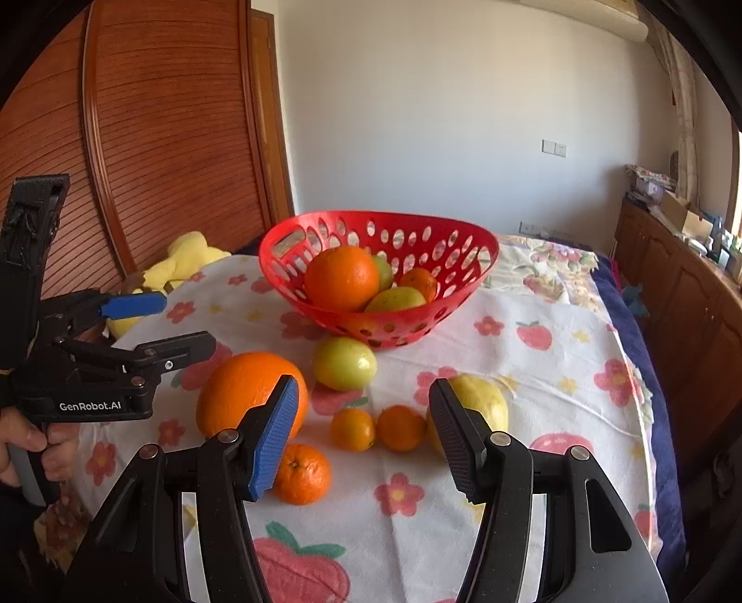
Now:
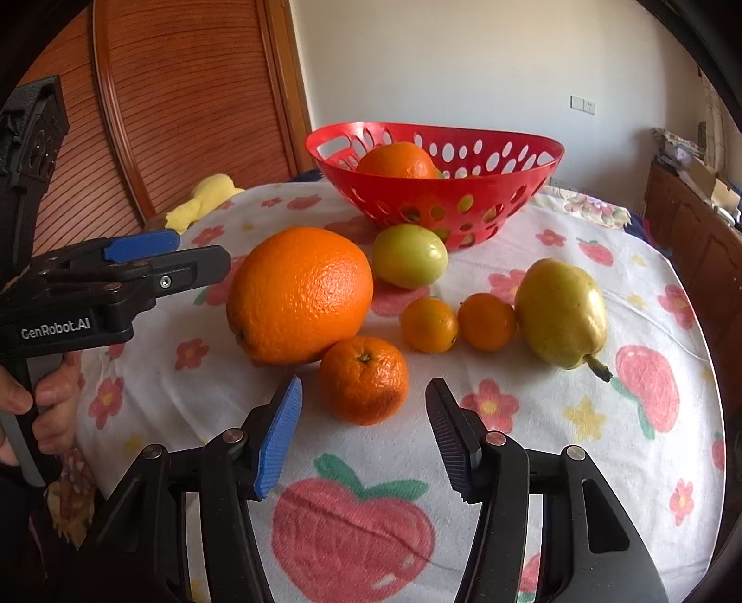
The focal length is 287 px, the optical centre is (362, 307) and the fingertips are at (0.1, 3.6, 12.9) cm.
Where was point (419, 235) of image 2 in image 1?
[350, 352]
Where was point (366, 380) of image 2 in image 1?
[295, 480]
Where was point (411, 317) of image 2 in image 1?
[336, 425]
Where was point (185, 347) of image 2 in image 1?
[166, 427]
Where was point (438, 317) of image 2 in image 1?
[356, 428]
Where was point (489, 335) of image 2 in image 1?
[401, 439]
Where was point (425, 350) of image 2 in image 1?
[349, 449]
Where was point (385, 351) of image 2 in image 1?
[309, 459]
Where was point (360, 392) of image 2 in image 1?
[291, 487]
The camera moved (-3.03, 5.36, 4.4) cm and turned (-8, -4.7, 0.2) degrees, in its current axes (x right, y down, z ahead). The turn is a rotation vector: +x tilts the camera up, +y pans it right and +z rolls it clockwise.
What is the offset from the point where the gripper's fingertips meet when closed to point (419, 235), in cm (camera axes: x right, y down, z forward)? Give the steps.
Same point in image 1: (350, 352)
Lens distortion: small
Corrected for the turn = (350, 352) rotated by (8, 4.7, -0.2) degrees = (374, 312)
Disparity in y = 312 − 235 = 77 px
Pixels from centre = 312 − 307 = 5 px
Depth = (focal length × move down − pixels from centre × move ahead) ÷ disparity = (287 × 5.36 − 5 × 4.4) ÷ 77 = (1538.32 − 22) ÷ 77 = 1516.32 ÷ 77 = 19.7 cm
Right of the camera ≈ 4.1 cm
Down from the camera ≈ -5.1 cm
Offset = (right, down, depth) − fingertips = (4.1, -5.1, 19.7) − (0.1, 3.6, 12.9) = (4.0, -8.7, 6.8) cm
Between the fingers? no
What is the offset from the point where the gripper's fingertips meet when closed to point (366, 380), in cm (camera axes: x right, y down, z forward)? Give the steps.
Same point in image 1: (295, 480)
Lens distortion: too large to triangulate
Estimated depth ≈ 12.5 cm
Right of the camera = (x − centre x) × depth ÷ focal length = (366 − 362) × 12.5 ÷ 287 = 0.2 cm
Down from the camera = (y − centre y) × depth ÷ focal length = (380 − 307) × 12.5 ÷ 287 = 3.2 cm
Offset = (right, down, depth) − fingertips = (0.2, 3.2, 12.5) − (0.1, 3.6, 12.9) = (0.1, -0.4, -0.4) cm
Between the fingers? yes
